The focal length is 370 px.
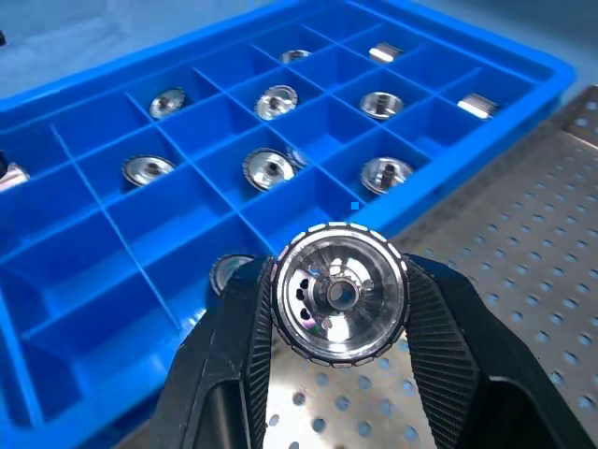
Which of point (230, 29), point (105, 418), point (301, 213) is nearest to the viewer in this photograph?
point (105, 418)

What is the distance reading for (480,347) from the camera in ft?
0.21

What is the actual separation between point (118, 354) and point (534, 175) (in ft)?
0.96

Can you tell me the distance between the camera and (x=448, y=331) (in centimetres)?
7.1

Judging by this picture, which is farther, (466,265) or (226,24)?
(226,24)

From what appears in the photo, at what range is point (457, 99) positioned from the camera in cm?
28.6

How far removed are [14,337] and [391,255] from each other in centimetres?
16.2

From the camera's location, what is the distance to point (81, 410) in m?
0.13

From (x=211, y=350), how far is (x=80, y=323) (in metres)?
0.14

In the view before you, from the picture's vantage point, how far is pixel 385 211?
18.4 cm

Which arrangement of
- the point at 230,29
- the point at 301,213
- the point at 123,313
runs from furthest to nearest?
the point at 230,29
the point at 301,213
the point at 123,313

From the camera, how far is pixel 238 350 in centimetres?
6.5

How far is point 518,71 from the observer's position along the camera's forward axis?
274mm

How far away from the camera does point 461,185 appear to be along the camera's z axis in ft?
0.75

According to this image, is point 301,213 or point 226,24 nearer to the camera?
point 301,213

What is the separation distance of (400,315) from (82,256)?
195 millimetres

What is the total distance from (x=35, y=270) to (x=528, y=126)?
12.51 inches

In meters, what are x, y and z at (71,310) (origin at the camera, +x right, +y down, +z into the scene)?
(-0.102, 0.040, 0.170)

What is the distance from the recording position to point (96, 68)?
0.26 m

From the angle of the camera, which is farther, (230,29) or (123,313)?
(230,29)

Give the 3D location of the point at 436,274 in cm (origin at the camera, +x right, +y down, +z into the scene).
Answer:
(3.3, 1.2, 8.5)

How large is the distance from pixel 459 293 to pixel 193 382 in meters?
0.06

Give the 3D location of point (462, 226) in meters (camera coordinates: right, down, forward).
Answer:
(0.109, 0.002, 0.238)
